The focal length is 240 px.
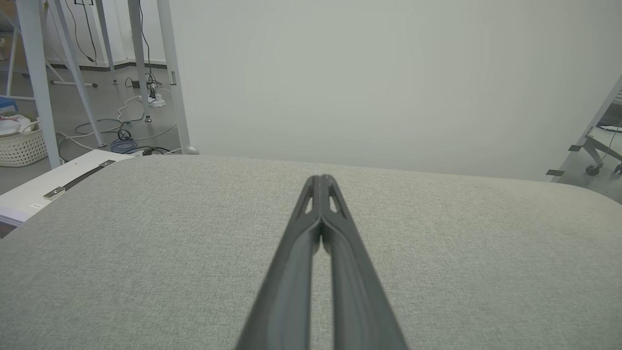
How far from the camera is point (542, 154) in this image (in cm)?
71.0

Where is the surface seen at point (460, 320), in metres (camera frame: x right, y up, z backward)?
(0.141, -0.145, -0.216)

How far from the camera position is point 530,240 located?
0.316m

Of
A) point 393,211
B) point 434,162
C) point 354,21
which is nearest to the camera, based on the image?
point 393,211

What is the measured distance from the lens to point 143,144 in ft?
3.968

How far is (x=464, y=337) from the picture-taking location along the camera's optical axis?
203 millimetres

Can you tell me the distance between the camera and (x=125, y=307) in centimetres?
20.1

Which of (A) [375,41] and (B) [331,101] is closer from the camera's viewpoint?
(A) [375,41]

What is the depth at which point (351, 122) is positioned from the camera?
663 mm

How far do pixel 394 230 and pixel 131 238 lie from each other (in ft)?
1.041

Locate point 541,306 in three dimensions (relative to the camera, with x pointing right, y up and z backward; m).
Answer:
(0.242, -0.147, -0.232)

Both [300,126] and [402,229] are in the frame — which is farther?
[300,126]

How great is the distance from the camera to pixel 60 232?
10.56 inches

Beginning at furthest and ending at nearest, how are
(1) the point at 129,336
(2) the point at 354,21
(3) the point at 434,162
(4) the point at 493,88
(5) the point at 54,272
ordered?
(3) the point at 434,162
(4) the point at 493,88
(2) the point at 354,21
(5) the point at 54,272
(1) the point at 129,336

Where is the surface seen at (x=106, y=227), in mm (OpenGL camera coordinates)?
(-246, -74, -277)

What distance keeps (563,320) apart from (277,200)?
344 millimetres

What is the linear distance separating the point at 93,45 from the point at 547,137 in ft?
11.222

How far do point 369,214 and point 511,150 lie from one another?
0.659 meters

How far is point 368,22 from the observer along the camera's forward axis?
0.537m

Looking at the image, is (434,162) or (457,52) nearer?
(457,52)

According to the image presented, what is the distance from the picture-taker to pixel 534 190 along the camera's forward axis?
0.465m

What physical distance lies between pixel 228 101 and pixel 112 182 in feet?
1.158

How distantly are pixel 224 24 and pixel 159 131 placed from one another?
1058 millimetres
